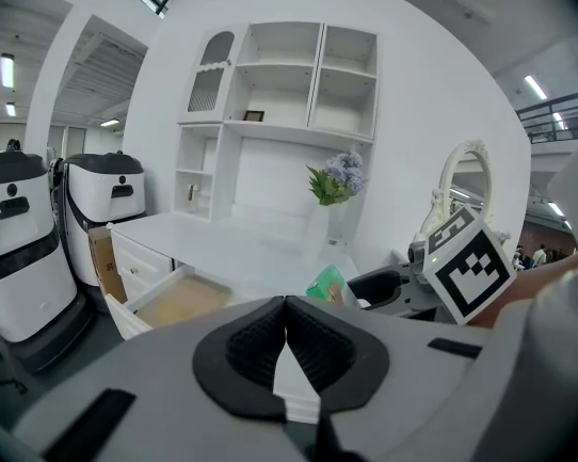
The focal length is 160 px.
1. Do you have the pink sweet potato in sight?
No
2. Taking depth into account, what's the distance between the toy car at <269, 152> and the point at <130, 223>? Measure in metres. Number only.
Not visible
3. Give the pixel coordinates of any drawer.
<167, 299>
